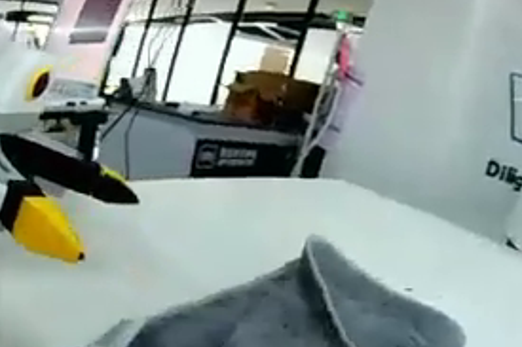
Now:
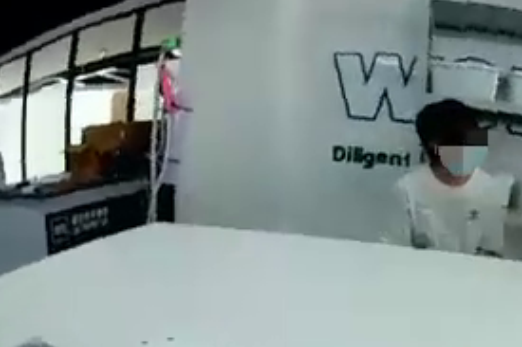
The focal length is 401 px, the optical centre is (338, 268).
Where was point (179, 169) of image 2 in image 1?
[336, 137]
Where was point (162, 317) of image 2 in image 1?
[410, 272]
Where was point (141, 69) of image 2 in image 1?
[311, 32]
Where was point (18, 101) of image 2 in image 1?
[174, 28]
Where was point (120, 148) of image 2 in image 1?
[282, 100]
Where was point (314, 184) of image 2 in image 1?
[462, 191]
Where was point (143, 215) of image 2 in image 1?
[287, 169]
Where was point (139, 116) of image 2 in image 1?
[300, 76]
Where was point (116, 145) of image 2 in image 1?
[278, 95]
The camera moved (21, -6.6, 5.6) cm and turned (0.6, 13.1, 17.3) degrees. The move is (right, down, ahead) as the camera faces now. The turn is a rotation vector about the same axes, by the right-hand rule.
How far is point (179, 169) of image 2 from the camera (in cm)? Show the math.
Same point in image 1: (336, 137)
Lens distortion: too large to triangulate
Depth by eye: about 255.9 cm
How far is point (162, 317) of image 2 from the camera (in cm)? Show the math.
Same point in image 1: (410, 272)
Lens distortion: too large to triangulate
Depth by eye: about 50.1 cm
